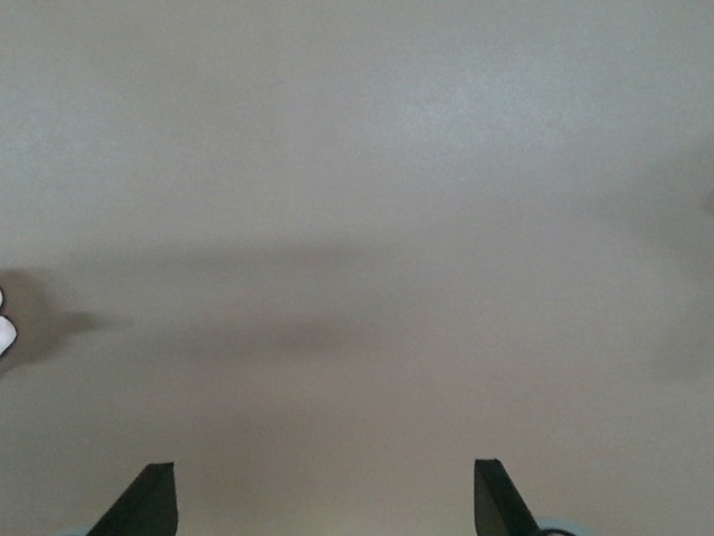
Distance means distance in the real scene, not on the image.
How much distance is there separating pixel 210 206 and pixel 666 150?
0.516 meters

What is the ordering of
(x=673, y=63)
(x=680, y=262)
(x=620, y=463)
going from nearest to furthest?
(x=673, y=63)
(x=680, y=262)
(x=620, y=463)

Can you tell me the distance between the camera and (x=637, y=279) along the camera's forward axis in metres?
0.585

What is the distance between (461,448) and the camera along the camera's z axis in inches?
25.09

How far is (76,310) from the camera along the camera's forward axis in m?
0.633

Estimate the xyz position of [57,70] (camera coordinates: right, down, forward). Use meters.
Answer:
(-0.340, -0.224, 0.580)

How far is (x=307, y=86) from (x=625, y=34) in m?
0.341

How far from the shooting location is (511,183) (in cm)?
57.3

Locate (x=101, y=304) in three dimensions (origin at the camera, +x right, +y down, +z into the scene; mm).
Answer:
(-318, 45, 629)

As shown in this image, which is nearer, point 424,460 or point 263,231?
point 263,231

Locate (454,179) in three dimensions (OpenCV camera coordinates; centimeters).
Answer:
(11.0, -10.0, 57.6)

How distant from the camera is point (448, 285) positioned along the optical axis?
1.967 ft

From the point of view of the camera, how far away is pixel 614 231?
22.68 inches

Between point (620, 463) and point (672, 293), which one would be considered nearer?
point (672, 293)

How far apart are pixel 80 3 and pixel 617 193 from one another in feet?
2.073

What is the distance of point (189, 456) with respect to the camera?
66.2 centimetres

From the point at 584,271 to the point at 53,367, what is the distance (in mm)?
672

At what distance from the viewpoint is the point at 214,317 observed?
624 mm

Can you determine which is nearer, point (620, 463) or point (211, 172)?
point (211, 172)

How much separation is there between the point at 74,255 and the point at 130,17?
0.283 m

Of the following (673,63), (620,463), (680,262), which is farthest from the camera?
(620,463)

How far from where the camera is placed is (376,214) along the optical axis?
58.9cm

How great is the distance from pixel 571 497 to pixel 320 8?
0.662 meters
